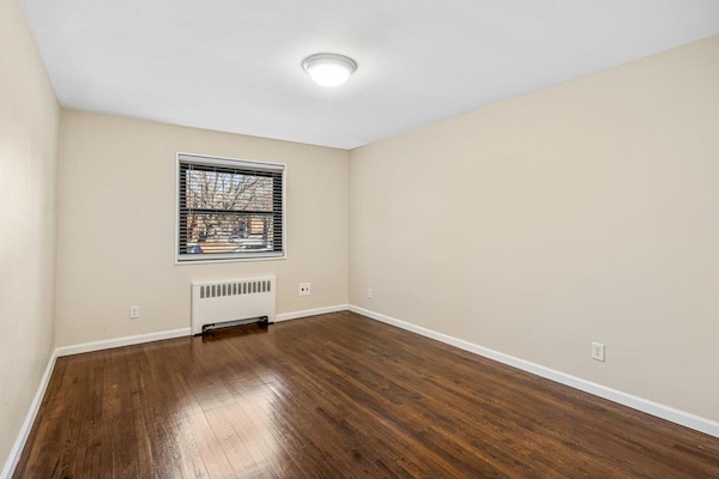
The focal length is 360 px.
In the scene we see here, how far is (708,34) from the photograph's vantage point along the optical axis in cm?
206

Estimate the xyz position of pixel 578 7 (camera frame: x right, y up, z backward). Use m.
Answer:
(1.13, 1.20, -1.85)

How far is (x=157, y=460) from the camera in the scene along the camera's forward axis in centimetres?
194

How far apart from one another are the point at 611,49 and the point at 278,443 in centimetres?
313

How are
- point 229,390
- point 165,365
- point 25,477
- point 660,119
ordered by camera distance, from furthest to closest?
point 165,365
point 229,390
point 660,119
point 25,477

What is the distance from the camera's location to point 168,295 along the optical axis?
4.02 meters

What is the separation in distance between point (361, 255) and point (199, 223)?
2.09 metres

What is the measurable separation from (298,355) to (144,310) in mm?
1756

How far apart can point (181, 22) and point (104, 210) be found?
7.98 feet

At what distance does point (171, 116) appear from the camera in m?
3.71

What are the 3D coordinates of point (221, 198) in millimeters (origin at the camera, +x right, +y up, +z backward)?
(-1656, 498, -4410)

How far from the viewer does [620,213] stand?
8.15ft

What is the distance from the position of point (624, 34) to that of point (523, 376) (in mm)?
2488

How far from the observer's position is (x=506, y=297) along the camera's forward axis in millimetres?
3216

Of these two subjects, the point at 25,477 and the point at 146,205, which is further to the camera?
the point at 146,205

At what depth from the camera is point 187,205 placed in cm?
418

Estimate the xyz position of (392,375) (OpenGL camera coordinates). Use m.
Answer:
(0.27, -1.12, -3.01)

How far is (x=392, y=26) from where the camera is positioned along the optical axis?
6.71 ft

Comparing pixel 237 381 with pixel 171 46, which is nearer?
pixel 171 46

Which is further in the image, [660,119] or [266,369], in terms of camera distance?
[266,369]

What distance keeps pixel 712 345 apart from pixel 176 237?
4565mm

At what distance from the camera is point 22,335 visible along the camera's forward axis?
208cm

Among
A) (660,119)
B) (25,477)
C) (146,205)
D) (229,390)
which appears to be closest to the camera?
(25,477)
